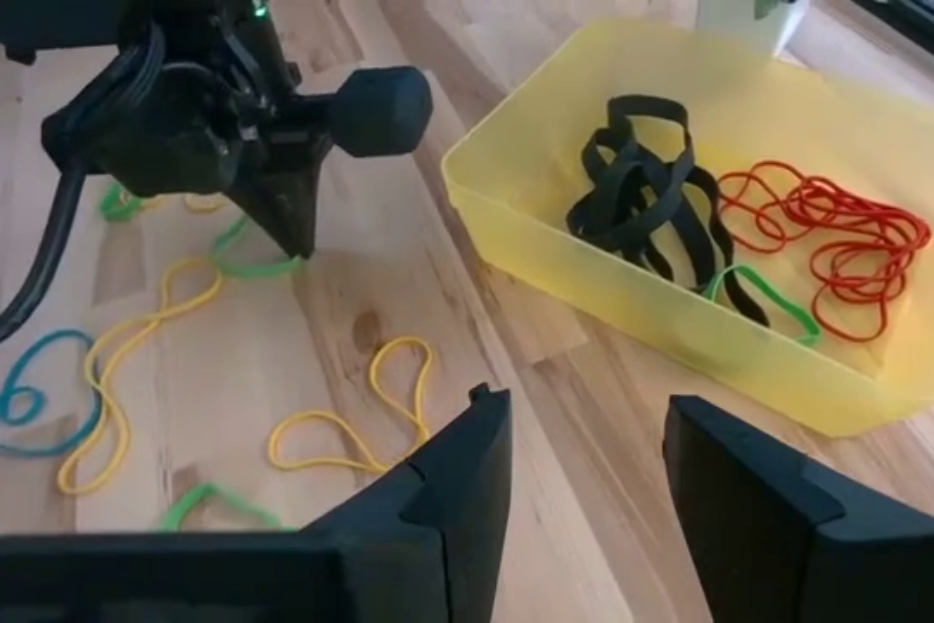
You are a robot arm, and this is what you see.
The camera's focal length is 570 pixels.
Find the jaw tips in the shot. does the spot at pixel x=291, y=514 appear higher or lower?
lower

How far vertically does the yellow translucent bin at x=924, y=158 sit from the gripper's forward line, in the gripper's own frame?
up: 2.4 centimeters

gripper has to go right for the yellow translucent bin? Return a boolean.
true

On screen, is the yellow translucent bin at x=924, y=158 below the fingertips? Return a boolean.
false

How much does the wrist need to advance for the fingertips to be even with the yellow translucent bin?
25.8 centimeters

